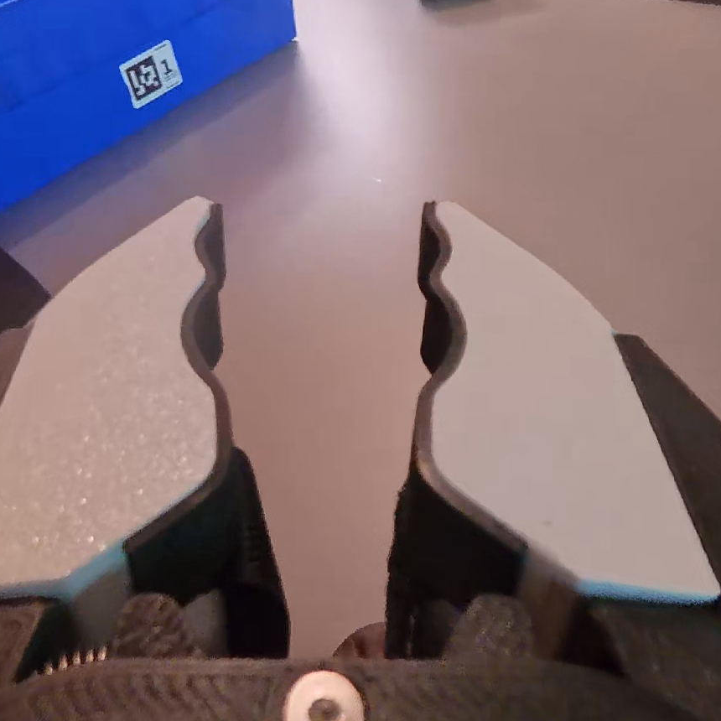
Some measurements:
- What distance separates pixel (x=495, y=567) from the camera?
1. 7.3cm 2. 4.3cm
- 1
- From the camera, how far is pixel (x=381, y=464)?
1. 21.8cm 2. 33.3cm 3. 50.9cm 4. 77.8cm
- 1
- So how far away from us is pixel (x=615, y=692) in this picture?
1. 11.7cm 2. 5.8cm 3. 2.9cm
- 2
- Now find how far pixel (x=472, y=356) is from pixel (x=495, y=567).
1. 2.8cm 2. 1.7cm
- 1
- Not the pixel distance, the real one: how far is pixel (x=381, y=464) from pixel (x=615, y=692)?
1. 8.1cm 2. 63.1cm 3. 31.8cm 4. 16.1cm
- 4
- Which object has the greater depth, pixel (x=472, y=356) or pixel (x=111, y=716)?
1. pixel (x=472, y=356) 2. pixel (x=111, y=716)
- 1
